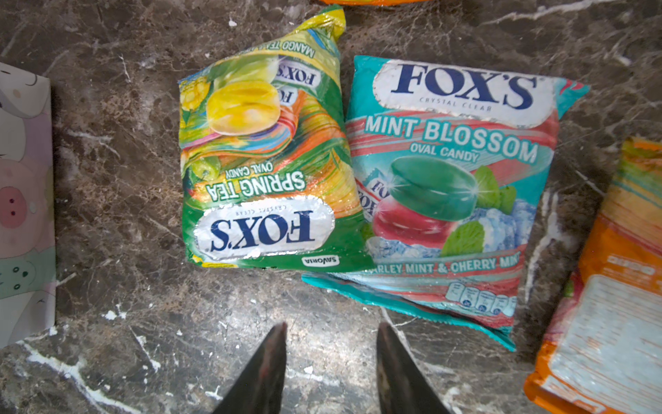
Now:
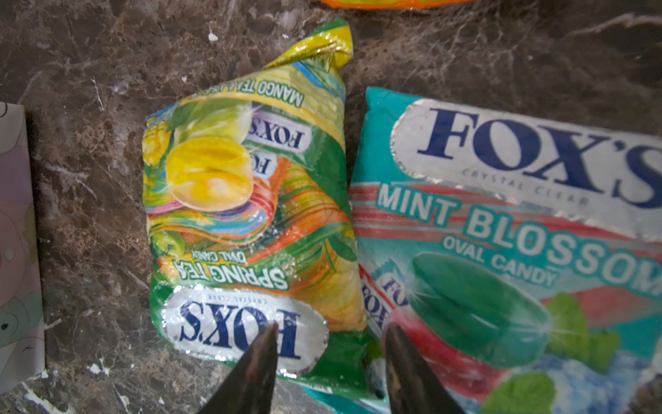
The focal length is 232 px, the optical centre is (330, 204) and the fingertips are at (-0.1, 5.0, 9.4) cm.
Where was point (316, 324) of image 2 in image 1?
[325, 216]
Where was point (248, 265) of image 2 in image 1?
[274, 172]
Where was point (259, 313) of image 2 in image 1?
[279, 218]
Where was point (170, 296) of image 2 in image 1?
[201, 218]
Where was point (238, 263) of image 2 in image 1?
[266, 173]
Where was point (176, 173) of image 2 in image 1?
[216, 110]
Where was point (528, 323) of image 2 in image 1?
[464, 187]
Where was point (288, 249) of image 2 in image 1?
[305, 155]
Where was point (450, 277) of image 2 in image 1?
[416, 169]
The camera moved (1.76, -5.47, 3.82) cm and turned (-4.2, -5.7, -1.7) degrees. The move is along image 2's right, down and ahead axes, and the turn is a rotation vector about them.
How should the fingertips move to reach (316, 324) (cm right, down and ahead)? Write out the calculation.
Match in image 1: (325, 216)
Lens distortion: small
Without the rotation = (325, 216) rotated by (4.2, 5.7, 1.7) degrees = (348, 199)
Disparity in y = 199 - 324 = -125 px
Pixels from centre = 199 - 204 = -5 px
Depth = (focal length * move down - pixels from centre * move ahead) / disparity = (232 * (-5.47) - (-5) * 3.82) / (-125) = (-1269.04 - (-19.1)) / (-125) = -1249.94 / (-125) = 10.0 cm
Right of the camera ~ -0.6 cm
Down from the camera ~ 4.8 cm
Offset = (right, down, depth) - fingertips = (-0.6, 4.8, 10.0) - (-0.1, 5.0, 9.4) = (-0.5, -0.2, 0.6) cm
Between the fingers? maybe
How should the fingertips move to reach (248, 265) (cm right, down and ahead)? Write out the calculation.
Match in image 1: (274, 172)
Lens distortion: small
Without the rotation = (274, 172) rotated by (4.2, 5.7, 1.7) degrees = (299, 154)
Disparity in y = 154 - 265 = -111 px
Pixels from centre = 154 - 204 = -50 px
Depth = (focal length * move down - pixels from centre * move ahead) / disparity = (232 * (-5.47) - (-50) * 3.82) / (-111) = (-1269.04 - (-191)) / (-111) = -1078.04 / (-111) = 9.7 cm
Right of the camera ~ -3.5 cm
Down from the camera ~ 2.4 cm
Offset = (right, down, depth) - fingertips = (-3.5, 2.4, 9.7) - (-0.1, 5.0, 9.4) = (-3.4, -2.6, 0.3) cm
Between the fingers? no
